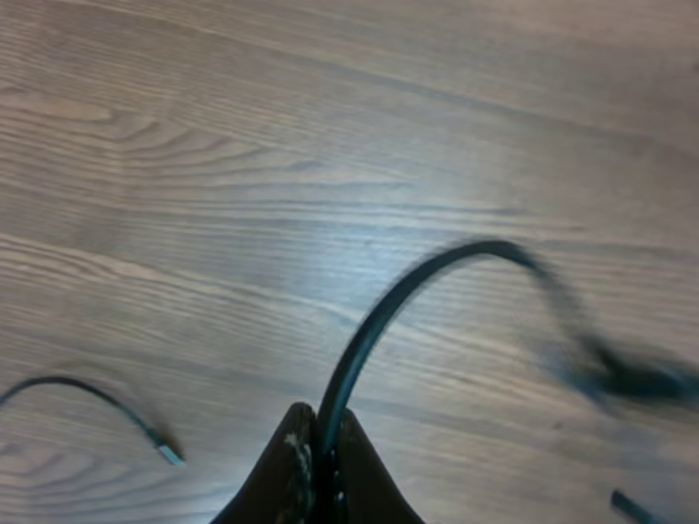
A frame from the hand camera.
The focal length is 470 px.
Is pixel (412, 377) less than 80cm out from the lens? Answer: yes
What distance separates pixel (230, 460) from the camera? Answer: 38.6cm
Which one is deeper in the image, pixel (321, 453) or pixel (29, 70)? Answer: pixel (29, 70)
